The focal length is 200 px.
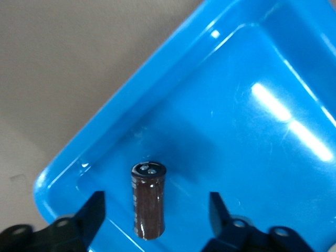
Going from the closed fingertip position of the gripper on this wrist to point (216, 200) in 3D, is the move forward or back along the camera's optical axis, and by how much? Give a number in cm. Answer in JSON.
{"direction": "back", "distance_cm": 2.6}

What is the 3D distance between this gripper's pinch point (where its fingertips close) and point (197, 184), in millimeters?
42

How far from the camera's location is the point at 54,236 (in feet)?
0.318

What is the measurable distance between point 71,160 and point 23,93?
0.084 metres

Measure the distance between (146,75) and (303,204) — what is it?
0.565ft

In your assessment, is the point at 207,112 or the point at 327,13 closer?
the point at 327,13

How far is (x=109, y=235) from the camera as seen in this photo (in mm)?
202

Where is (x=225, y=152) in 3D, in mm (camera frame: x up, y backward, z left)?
(-20, -171, -47)

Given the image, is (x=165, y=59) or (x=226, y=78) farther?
(x=226, y=78)

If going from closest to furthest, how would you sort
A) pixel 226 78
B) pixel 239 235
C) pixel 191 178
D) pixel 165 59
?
pixel 239 235
pixel 165 59
pixel 226 78
pixel 191 178

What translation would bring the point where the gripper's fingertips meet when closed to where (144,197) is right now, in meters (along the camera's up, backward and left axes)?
(0.007, 0.003, 0.010)

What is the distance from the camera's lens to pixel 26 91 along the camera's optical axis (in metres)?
0.183

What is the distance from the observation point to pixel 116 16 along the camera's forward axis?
154 mm

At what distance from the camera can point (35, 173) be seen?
0.208 m

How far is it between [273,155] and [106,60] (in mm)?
157

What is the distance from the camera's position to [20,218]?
0.229 meters

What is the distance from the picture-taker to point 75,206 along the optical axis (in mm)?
193

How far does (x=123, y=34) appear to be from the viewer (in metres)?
0.157

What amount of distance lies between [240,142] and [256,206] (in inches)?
2.49

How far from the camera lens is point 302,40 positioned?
0.127 metres

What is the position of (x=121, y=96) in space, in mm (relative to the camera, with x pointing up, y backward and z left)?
(21, -136, 32)

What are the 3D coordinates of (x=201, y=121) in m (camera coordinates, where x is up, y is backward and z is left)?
(0.005, -0.166, -0.026)

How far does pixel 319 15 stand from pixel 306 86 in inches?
2.00

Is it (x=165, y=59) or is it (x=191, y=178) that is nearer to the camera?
(x=165, y=59)

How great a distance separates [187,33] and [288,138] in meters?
0.113

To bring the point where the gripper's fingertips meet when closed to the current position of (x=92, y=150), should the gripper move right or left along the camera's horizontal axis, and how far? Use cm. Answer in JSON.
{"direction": "left", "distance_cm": 5.1}

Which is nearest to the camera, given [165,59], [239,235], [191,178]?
[239,235]
